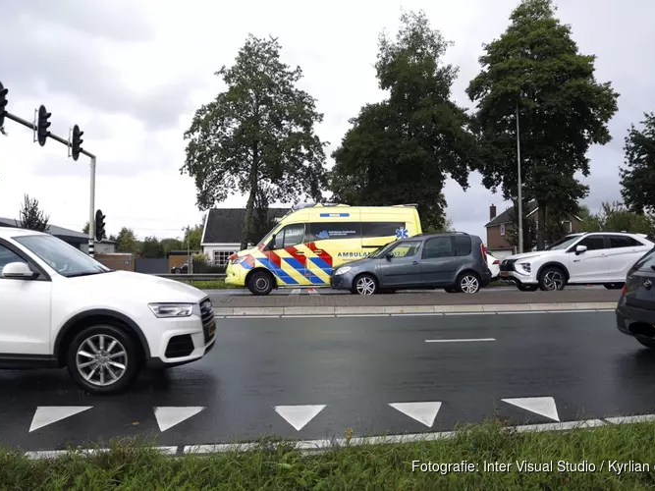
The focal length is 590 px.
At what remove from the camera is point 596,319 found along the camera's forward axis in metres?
10.9

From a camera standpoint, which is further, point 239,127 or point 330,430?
point 239,127

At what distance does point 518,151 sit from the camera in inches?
1302

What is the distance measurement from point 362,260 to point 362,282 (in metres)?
0.56

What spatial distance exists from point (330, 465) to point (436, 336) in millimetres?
5919

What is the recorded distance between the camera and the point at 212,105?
140ft

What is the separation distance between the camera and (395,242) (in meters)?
15.3

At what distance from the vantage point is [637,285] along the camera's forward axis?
7.18m

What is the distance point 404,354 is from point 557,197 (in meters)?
29.2

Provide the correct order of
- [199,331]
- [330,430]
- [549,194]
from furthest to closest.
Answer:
[549,194] > [199,331] > [330,430]

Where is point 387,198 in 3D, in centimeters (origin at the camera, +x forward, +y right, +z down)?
(3654, 372, -289)

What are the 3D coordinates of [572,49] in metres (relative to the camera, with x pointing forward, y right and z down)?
(35.69, 14.94, -11.97)

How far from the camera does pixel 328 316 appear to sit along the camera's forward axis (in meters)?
11.8

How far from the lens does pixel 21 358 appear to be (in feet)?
19.0

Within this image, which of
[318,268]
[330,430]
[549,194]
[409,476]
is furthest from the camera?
[549,194]

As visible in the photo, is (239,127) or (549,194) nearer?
(549,194)

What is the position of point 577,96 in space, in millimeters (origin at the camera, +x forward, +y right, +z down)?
(33421, 14329, -8513)

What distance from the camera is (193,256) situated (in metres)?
50.9

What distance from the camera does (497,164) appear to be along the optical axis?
3680 cm

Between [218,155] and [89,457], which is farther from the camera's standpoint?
[218,155]

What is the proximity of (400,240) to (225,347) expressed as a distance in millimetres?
7847

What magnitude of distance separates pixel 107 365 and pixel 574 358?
5.52 meters

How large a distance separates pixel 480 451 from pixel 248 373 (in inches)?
144
